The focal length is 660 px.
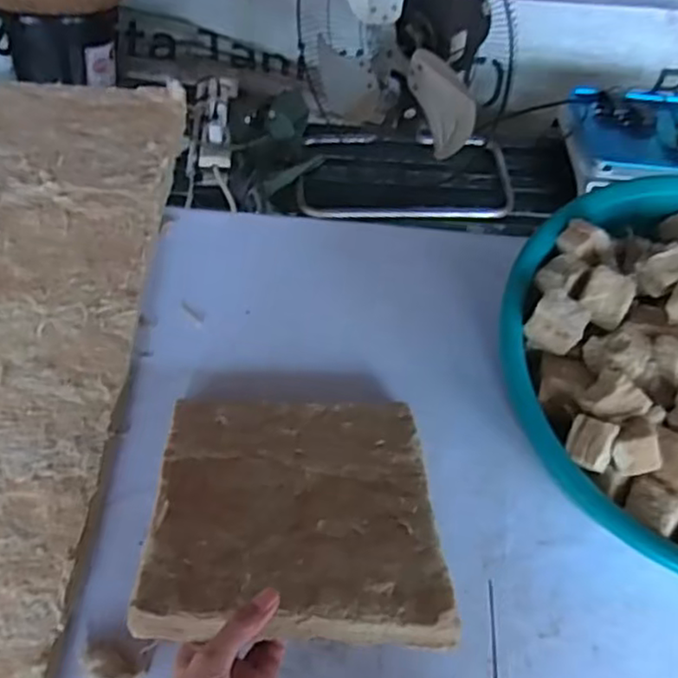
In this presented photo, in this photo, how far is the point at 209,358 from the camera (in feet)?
2.068

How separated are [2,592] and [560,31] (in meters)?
1.496

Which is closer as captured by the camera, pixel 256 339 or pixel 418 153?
pixel 256 339

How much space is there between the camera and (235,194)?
1.273m

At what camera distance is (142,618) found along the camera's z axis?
0.409m

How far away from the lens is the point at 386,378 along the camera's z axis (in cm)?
63.2

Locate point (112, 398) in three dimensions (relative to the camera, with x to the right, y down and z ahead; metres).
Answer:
(-0.202, 0.054, 0.573)

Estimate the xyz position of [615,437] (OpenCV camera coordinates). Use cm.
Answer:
(19.4, 7.1, 47.7)

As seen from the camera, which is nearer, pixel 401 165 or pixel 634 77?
pixel 401 165

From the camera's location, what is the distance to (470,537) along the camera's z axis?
570 millimetres

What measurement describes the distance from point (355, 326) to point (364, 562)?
26.9cm

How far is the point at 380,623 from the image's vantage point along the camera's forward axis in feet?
1.381

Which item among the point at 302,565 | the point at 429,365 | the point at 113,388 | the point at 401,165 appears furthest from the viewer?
the point at 401,165

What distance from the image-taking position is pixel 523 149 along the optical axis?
140.8 centimetres

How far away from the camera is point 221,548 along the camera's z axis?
452 mm

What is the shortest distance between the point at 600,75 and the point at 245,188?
2.818 feet

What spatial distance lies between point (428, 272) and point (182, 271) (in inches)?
9.93

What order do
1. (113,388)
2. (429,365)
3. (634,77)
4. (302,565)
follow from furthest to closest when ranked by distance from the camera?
(634,77) > (429,365) > (113,388) > (302,565)

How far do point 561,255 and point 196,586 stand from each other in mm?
391

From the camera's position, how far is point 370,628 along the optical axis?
1.383 ft

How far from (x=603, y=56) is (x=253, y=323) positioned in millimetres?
1249

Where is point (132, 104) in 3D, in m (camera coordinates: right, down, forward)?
(-0.240, -0.268, 0.777)

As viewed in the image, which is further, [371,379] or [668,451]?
[371,379]
